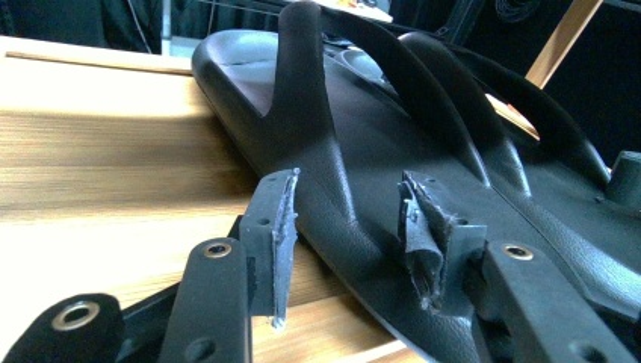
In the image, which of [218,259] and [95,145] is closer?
[218,259]

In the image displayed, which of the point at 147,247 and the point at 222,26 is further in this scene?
the point at 222,26

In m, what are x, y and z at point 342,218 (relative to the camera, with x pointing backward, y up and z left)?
(-0.102, -0.011, -0.007)

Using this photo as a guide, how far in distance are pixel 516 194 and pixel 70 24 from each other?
1709mm

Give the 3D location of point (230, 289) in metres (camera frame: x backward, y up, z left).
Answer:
(-0.057, -0.019, 0.016)

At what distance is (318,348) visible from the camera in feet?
0.338

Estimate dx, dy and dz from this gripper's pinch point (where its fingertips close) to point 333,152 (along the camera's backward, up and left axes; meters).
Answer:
(-0.005, 0.018, 0.005)

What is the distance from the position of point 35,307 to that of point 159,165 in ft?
0.241

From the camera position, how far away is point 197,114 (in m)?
0.194

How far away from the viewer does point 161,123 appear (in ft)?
0.579

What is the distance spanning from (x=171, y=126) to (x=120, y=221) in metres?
0.073

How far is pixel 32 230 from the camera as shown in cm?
10.8

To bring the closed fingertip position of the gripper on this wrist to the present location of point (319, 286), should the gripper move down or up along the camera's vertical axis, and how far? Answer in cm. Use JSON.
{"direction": "down", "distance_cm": 2.7}

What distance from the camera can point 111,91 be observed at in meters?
0.187

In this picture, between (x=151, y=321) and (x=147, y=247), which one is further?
(x=147, y=247)

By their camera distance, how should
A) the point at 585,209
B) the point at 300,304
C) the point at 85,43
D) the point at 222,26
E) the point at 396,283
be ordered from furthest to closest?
the point at 222,26 > the point at 85,43 > the point at 585,209 > the point at 300,304 > the point at 396,283

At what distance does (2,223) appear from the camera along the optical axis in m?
0.107

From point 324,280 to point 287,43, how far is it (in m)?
0.123

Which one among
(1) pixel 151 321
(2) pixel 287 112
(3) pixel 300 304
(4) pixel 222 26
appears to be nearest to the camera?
(1) pixel 151 321

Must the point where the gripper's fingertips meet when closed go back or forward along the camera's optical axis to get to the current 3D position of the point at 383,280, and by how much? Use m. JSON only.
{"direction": "back", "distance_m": 0.021}

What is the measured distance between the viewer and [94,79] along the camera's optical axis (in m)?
0.191

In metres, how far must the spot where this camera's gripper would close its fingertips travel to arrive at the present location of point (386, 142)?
0.082

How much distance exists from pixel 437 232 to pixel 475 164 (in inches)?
4.46

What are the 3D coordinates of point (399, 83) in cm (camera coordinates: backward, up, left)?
(-20.4, 6.1, -4.9)

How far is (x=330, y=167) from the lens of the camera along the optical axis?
0.114 m

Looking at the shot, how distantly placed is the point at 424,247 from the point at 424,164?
103mm

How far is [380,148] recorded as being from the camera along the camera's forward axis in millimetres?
180
